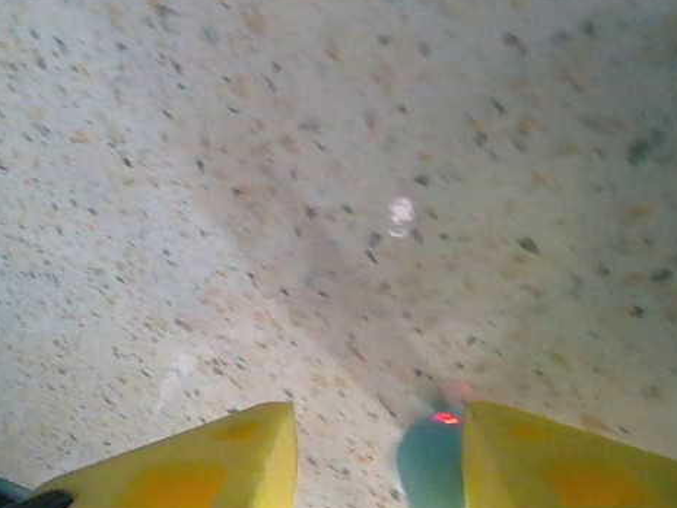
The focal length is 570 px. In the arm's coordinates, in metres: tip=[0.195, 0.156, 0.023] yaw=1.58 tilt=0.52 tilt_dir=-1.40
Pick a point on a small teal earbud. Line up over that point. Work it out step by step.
Small teal earbud: pixel (429, 489)
Where the gripper would land: (420, 367)
Gap right in the image: about 0.006 m
Gap up in the image: about -0.025 m
Image right, in the arm's axes = (cos(yaw), sin(yaw)) = (cos(1.58), sin(1.58)) = (-0.009, 1.000)
Image up, in the arm's axes = (-sin(yaw), cos(yaw)) = (-1.000, -0.009)
Move = gap right * image right + gap up * image up = 0.006 * (-0.009, 1.000) + (-0.025) * (-1.000, -0.009) = (0.025, 0.006) m
Goal = tip + move = (0.195, 0.156) + (0.025, 0.006) = (0.220, 0.162) m
Distance to move = sqrt(0.025^2 + 0.006^2) = 0.026 m
Already lined up (within 0.02 m)? 0.026 >= 0.02, so no
